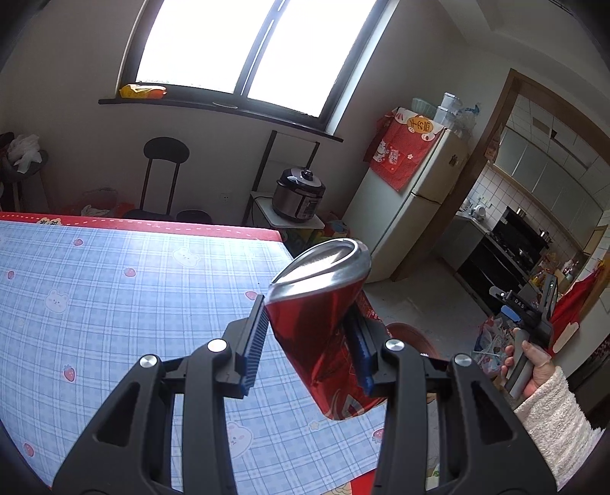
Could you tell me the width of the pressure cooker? Approx. 0.26 m.
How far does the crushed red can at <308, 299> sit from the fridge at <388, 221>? Approx. 1.61 m.
